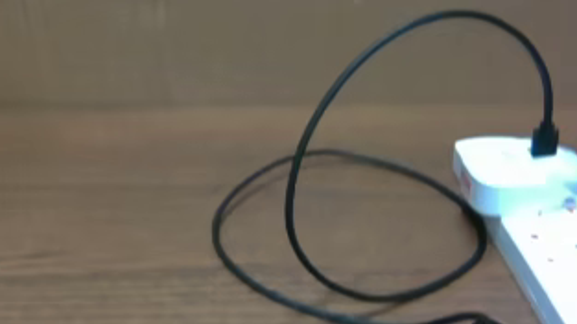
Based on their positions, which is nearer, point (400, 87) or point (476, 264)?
point (476, 264)

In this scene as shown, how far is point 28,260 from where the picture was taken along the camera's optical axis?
1.387ft

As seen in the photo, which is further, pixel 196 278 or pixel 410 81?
pixel 410 81

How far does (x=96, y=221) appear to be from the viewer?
463 mm

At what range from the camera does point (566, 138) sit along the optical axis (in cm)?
56.1

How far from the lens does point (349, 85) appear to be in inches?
24.71

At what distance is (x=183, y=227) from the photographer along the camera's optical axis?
458 mm

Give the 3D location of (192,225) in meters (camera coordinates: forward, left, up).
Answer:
(0.461, 0.075, -0.049)

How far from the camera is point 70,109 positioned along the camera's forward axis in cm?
65.1

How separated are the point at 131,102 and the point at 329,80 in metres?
0.22

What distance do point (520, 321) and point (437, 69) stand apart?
0.30m

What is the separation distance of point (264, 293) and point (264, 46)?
0.30 metres

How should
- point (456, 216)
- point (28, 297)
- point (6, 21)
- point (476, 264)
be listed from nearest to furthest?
point (28, 297), point (476, 264), point (456, 216), point (6, 21)

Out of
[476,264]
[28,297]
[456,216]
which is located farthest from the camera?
[456,216]

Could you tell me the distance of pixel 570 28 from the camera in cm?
59.2

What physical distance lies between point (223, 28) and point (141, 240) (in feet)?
0.84

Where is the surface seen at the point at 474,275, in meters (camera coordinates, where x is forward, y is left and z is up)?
(0.412, -0.114, -0.071)

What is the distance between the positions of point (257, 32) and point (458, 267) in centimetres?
30.6

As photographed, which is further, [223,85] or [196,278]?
[223,85]

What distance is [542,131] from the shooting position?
0.41 metres

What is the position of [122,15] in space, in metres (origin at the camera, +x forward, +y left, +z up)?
(0.601, 0.173, 0.153)

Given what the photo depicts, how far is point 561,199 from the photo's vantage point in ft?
1.39

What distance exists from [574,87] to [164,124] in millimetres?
393
